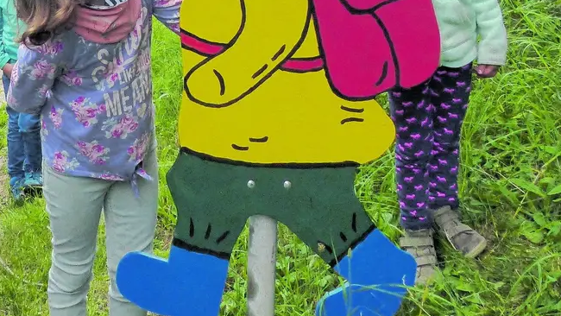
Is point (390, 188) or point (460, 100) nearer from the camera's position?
point (460, 100)

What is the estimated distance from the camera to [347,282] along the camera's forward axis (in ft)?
7.07

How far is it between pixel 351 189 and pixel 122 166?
57 centimetres

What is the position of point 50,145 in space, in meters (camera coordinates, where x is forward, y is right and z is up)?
(1.98, -0.58, 0.03)

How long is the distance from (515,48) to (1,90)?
4006 mm

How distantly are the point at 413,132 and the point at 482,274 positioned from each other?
474 mm

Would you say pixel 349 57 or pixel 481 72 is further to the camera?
pixel 481 72

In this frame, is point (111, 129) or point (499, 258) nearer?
point (111, 129)

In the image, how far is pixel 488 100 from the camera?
3157 mm

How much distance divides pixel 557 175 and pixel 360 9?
1.20 m

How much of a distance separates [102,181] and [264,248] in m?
0.47

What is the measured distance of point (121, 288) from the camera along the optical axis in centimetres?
208

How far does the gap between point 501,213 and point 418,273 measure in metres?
0.40

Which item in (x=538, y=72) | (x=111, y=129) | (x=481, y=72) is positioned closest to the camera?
(x=111, y=129)

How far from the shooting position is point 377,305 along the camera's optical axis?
2183 mm

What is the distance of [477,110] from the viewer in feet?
10.4

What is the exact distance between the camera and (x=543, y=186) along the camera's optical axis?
2856mm

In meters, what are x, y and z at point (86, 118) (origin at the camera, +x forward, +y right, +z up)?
(1.92, -0.47, 0.09)

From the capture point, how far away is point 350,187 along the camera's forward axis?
207 cm

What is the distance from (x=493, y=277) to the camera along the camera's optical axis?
2.61 metres

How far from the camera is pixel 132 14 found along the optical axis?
1.91 meters

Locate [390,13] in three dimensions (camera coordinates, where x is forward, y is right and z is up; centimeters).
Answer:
(199, 26, 35)

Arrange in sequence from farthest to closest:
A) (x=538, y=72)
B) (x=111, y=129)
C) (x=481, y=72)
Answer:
(x=538, y=72) > (x=481, y=72) > (x=111, y=129)
